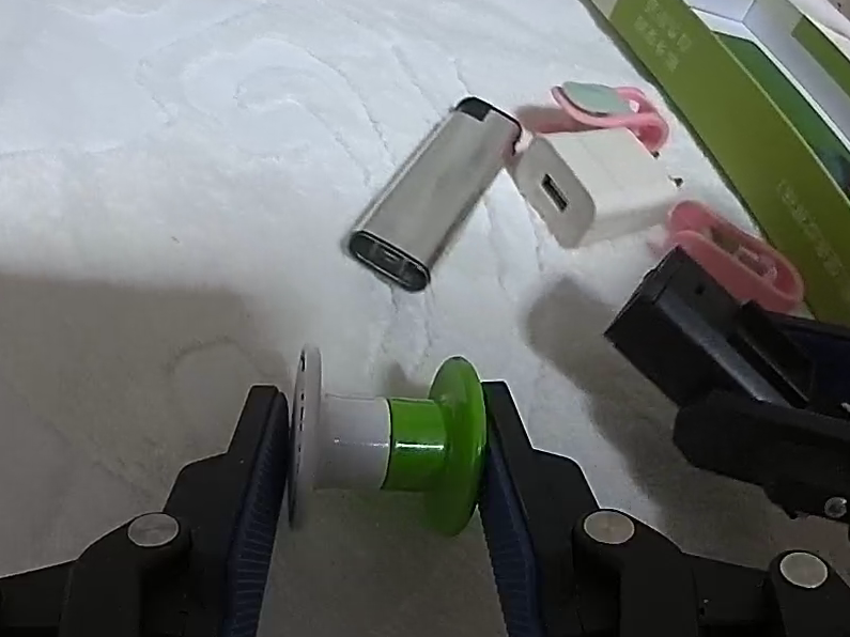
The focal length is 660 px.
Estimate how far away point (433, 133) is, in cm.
19.4
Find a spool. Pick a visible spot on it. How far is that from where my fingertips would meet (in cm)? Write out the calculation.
Where the fingertips would meet: at (370, 404), depth ≈ 13.1 cm
Spool: at (348, 440), depth ≈ 10.0 cm
Ahead = object depth − fingertip depth = 10.0 − 13.1 = -3.1 cm
Right of the fingertips ≈ -0.4 cm
Down from the fingertips ≈ -0.2 cm
Distance = √(ahead² + right² + down²) = √((-3.1)² + (-0.4)² + (-0.2)²) = 3.1 cm
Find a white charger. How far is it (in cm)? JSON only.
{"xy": [597, 185], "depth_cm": 17.4}
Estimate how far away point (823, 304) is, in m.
0.185
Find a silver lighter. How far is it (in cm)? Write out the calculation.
Position in the image: (413, 218)
Edge pixels: (403, 168), (468, 211)
Size in the image = √((468 − 403)² + (211 − 168)²) = 78 px
Physical size ≈ 2.1 cm
Depth = focal length × physical size / size in the image = 660 × 2.1 / 78 = 17.8 cm
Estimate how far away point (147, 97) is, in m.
0.180
